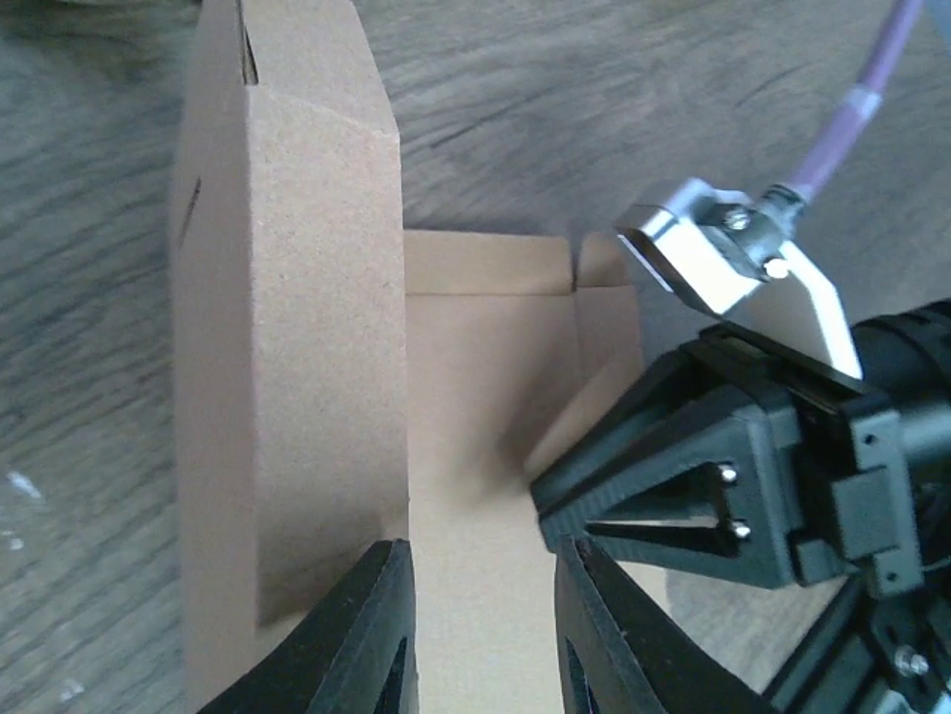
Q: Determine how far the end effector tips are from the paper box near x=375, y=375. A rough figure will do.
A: Roughly 4cm.
